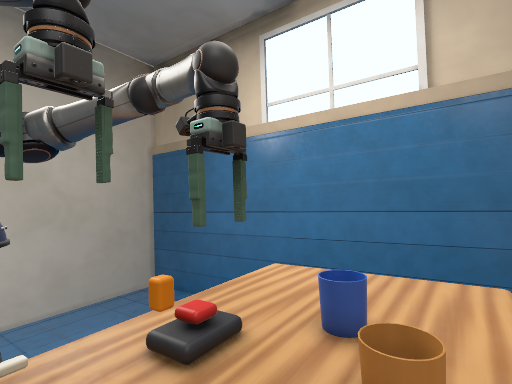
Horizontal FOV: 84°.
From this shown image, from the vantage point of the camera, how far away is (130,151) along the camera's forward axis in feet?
10.77

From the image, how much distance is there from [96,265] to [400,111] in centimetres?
307.5

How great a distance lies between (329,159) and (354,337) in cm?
193.0

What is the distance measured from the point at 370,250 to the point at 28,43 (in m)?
2.14

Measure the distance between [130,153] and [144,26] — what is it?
131.9 centimetres

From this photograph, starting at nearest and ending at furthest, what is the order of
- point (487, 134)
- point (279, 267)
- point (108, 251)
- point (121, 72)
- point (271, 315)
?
1. point (271, 315)
2. point (279, 267)
3. point (487, 134)
4. point (108, 251)
5. point (121, 72)

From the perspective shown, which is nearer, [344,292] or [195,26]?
[344,292]

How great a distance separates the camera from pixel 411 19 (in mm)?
1959

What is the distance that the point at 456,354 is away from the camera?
36.5cm

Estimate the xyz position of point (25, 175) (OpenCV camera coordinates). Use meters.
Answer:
(-1.984, -0.142, 2.462)

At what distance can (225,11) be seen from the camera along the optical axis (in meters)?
2.58

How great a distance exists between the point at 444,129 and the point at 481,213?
0.56 m

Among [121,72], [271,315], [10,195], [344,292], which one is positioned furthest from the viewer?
[121,72]

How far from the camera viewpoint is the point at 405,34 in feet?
6.49

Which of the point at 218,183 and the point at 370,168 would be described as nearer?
the point at 370,168

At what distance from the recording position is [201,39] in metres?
3.02

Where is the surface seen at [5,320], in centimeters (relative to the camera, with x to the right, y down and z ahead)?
(-202.5, 103.9, 231.2)

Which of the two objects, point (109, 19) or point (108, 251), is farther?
point (108, 251)

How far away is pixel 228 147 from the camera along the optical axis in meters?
0.42

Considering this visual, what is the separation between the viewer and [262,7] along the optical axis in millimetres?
2545

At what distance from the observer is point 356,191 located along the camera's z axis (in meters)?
2.12

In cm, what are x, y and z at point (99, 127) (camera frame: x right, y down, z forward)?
(-20.1, -8.3, 36.7)

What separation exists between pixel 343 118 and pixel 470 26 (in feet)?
2.99
